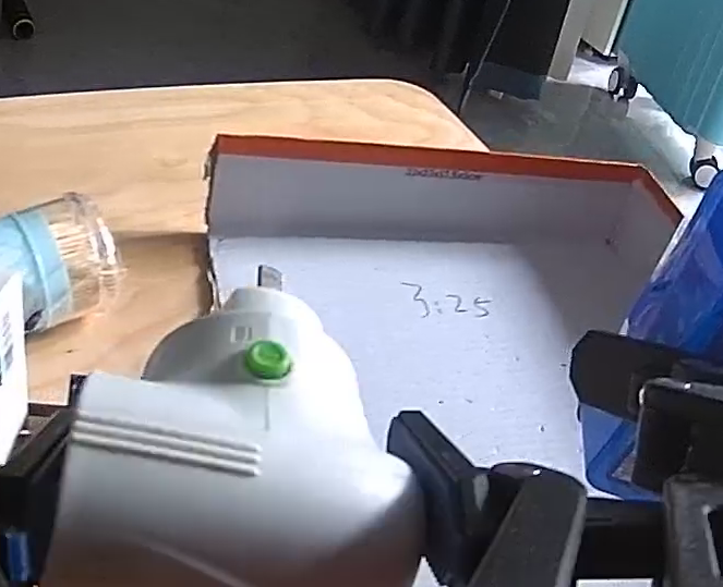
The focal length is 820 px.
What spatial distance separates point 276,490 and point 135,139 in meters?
0.33

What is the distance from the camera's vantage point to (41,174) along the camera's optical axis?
0.36 m

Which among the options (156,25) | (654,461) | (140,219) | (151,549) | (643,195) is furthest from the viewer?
(156,25)

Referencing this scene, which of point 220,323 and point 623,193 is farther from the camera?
point 623,193

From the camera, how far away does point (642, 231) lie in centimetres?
40.7

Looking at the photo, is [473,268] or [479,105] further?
[479,105]

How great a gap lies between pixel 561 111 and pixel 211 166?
124.6 cm

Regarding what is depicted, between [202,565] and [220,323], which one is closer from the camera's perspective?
[202,565]

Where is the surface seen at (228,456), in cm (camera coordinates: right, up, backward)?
(-1.7, -2.2, -10.7)

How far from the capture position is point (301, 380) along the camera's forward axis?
4.89 inches

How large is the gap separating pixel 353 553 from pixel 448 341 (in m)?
0.24

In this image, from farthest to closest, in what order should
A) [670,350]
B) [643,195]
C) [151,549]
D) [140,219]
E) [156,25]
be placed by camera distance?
[156,25] → [643,195] → [140,219] → [670,350] → [151,549]

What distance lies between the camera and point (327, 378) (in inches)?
5.07

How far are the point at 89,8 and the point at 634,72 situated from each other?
3.459 ft

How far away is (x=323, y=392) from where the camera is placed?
0.411 ft

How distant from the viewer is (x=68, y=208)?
27.9 cm

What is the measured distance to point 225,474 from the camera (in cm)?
10.6

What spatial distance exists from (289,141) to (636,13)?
140.3cm

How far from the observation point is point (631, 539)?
0.310 ft

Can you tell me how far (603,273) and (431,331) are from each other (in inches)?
4.66

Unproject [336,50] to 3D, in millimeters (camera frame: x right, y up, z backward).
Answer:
(-39, 432, -1414)

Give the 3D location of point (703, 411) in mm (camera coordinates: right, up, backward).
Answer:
(54, -19, -119)

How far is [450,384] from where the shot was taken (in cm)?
32.3
